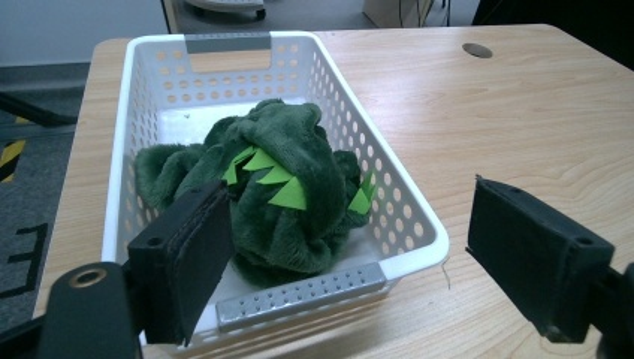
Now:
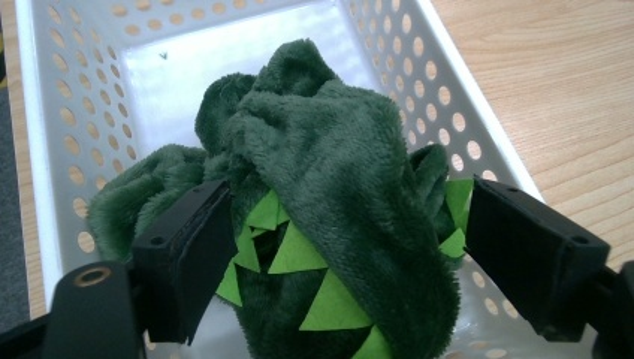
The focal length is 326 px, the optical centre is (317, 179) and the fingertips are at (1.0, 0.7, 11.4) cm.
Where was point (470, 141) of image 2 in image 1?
[376, 159]
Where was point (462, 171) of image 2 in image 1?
[369, 171]
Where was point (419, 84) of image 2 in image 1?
[344, 128]
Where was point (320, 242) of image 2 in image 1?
[272, 144]
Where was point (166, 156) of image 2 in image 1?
[185, 145]
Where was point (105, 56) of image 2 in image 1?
[152, 107]
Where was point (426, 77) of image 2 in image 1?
[352, 129]
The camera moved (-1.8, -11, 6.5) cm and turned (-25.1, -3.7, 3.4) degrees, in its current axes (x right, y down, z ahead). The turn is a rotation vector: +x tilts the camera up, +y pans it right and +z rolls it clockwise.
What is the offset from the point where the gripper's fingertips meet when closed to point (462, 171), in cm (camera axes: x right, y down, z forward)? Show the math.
Match in image 1: (369, 171)
Lens distortion: small
Corrected for the turn = (369, 171) rotated by (25.1, 3.7, -3.4) degrees = (394, 11)
Parallax in y = 11 - 171 = -160 px
Pixels from centre = 11 - 179 = -168 px
Depth = (focal length × move down - pixels from centre × move ahead) / parallax = (326 × (-11) - (-168) × 6.5) / (-160) = (-3586 - (-1092)) / (-160) = -2494 / (-160) = 15.6 cm
Right of the camera = (x - centre x) × depth / focal length = (462 - 317) × 15.6 / 326 = 6.9 cm
Down from the camera = (y - centre y) × depth / focal length = (171 - 179) × 15.6 / 326 = -0.4 cm
From the fingertips = (right, down, depth) - fingertips = (6.9, -0.4, 15.6) - (1.0, 0.7, 11.4) = (5.9, -1.1, 4.2) cm
Would the fingertips close on that exact spot? no
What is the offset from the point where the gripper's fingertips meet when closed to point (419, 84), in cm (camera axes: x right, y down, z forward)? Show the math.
Match in image 1: (344, 128)
Lens distortion: small
Corrected for the turn = (344, 128) rotated by (25.1, 3.7, -3.4) degrees = (364, -45)
Parallax in y = -45 - 84 = -129 px
Pixels from centre = -45 - 179 = -224 px
Depth = (focal length × move down - pixels from centre × move ahead) / parallax = (326 × (-11) - (-224) × 6.5) / (-129) = (-3586 - (-1456)) / (-129) = -2130 / (-129) = 16.5 cm
Right of the camera = (x - centre x) × depth / focal length = (419 - 317) × 16.5 / 326 = 5.2 cm
Down from the camera = (y - centre y) × depth / focal length = (84 - 179) × 16.5 / 326 = -4.8 cm
From the fingertips = (right, down, depth) - fingertips = (5.2, -4.8, 16.5) - (1.0, 0.7, 11.4) = (4.2, -5.5, 5.1) cm
Would the fingertips close on that exact spot? no
